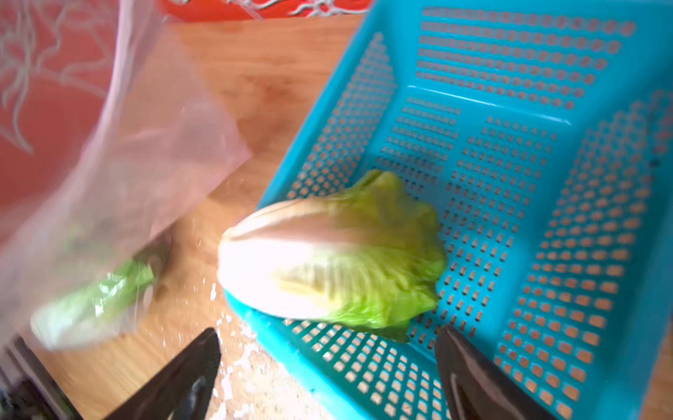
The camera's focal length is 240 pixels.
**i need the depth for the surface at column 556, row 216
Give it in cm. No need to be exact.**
23

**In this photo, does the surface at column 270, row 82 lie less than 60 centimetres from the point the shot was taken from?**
Yep

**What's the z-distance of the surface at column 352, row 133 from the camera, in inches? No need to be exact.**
11

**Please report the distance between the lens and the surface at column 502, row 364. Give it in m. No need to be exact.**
0.21

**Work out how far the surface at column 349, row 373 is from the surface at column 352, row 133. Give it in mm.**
226

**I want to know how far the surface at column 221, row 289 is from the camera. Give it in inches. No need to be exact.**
13

